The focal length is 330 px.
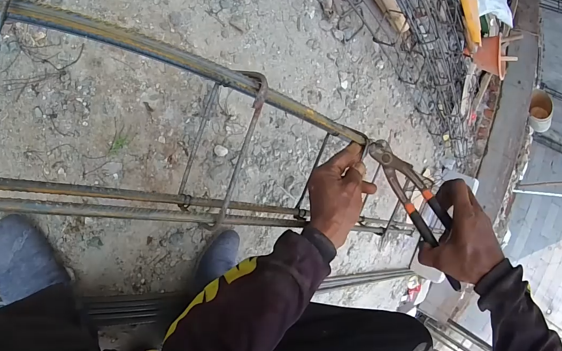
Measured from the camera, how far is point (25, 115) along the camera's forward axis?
1.082 ft

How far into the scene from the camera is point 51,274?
35.3 cm

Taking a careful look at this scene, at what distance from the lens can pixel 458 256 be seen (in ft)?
1.094

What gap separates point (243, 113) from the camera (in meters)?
0.619

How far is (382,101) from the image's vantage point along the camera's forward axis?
0.992 meters

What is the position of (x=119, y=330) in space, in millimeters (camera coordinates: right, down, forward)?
(-295, 283, 505)

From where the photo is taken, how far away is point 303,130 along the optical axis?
2.505 ft

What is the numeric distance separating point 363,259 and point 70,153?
1.104 metres

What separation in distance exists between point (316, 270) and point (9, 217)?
38.1 centimetres

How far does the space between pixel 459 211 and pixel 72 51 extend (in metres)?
0.530

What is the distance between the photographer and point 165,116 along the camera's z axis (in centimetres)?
49.7

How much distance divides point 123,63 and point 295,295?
392 millimetres

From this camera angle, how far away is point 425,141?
1345 millimetres

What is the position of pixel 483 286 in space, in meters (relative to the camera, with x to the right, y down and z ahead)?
(0.239, 0.117, 0.313)

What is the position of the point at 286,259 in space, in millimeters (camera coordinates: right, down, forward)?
(6, 87, 335)

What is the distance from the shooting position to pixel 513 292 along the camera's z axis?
279 millimetres

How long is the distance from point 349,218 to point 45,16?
1.141ft

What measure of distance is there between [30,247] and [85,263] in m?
0.112
